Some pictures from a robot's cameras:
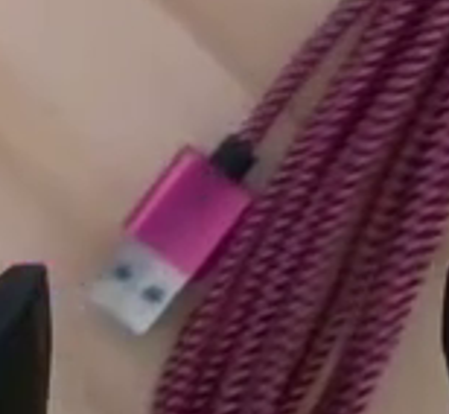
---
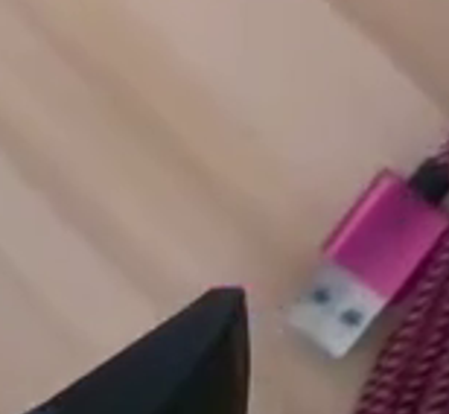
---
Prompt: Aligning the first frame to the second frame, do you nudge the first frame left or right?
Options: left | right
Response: right

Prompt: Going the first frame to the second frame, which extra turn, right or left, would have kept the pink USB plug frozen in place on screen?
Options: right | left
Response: right

